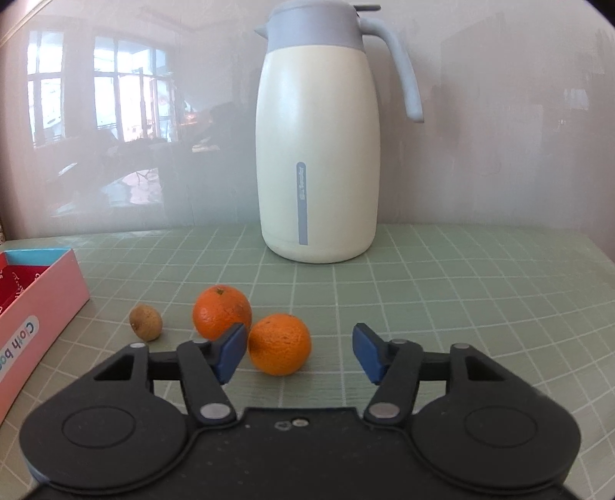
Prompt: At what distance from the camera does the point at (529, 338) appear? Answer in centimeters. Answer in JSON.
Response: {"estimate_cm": 17.4}

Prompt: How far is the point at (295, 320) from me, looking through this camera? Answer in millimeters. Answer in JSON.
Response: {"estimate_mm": 170}

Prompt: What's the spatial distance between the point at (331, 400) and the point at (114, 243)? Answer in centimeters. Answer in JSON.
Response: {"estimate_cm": 37.4}

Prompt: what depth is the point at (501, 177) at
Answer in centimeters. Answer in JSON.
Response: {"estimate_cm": 34.7}

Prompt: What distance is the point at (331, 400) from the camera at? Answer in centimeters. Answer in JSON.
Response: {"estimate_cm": 15.4}

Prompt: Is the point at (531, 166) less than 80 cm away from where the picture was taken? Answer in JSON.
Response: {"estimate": true}

